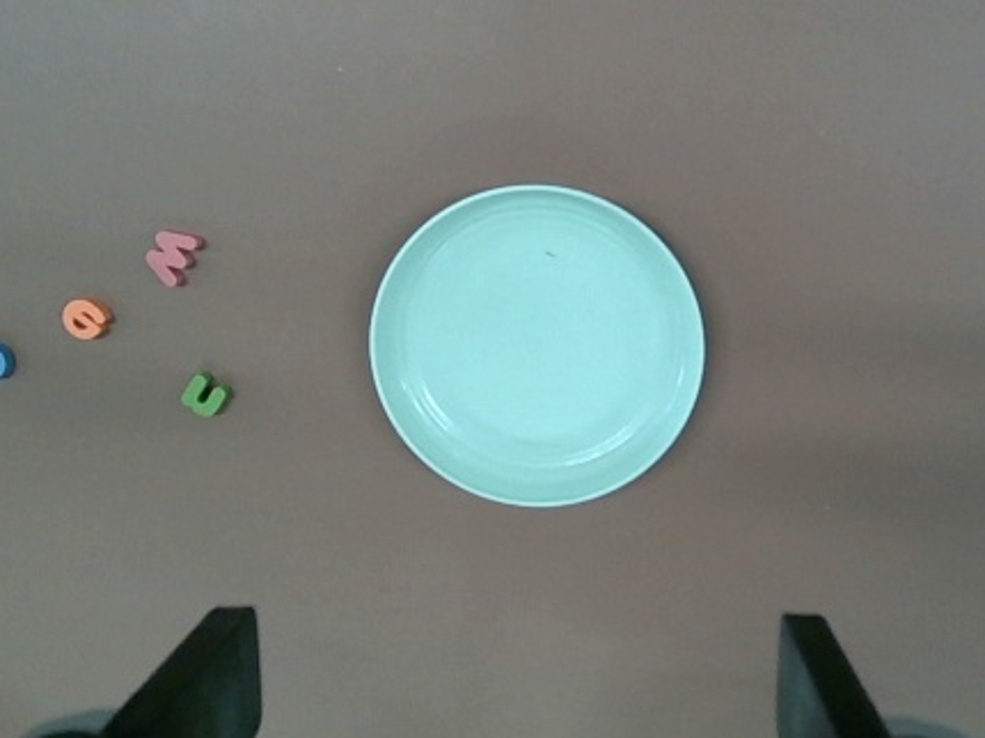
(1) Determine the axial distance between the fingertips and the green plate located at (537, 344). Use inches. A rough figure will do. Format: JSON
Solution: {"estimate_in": 15}
